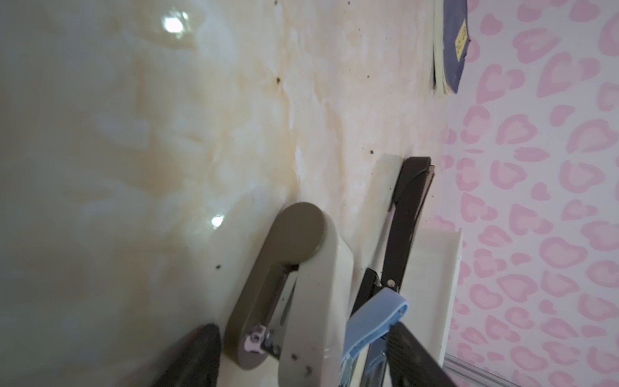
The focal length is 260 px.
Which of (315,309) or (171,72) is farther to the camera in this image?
(315,309)

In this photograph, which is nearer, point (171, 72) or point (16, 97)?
point (16, 97)

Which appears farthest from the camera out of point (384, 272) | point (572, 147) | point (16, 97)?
point (572, 147)

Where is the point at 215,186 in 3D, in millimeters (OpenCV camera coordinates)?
(-32, -2, 88)

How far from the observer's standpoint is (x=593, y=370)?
620mm

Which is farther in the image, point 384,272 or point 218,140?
point 384,272

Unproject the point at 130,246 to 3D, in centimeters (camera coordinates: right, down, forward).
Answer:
(-4.7, 1.3, 6.8)

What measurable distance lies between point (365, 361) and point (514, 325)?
0.688 meters

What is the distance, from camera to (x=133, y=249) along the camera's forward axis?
0.068 meters

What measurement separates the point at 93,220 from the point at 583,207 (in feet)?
2.455

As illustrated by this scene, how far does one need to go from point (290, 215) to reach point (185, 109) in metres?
0.059

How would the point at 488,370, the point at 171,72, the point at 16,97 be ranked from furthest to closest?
the point at 488,370 > the point at 171,72 > the point at 16,97

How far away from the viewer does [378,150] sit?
220mm

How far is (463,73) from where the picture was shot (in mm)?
544

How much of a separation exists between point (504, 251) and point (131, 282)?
0.760 m

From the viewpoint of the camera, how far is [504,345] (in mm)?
709

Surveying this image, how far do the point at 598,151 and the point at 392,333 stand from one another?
0.645 m

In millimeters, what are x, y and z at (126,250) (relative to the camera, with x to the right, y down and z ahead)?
(-48, 14, 67)

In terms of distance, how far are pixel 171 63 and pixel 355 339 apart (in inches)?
6.81

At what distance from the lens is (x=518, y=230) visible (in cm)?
59.7

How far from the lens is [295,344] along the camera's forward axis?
0.090 m

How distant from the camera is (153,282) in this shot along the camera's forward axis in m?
0.074

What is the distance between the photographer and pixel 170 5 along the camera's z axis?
67 mm
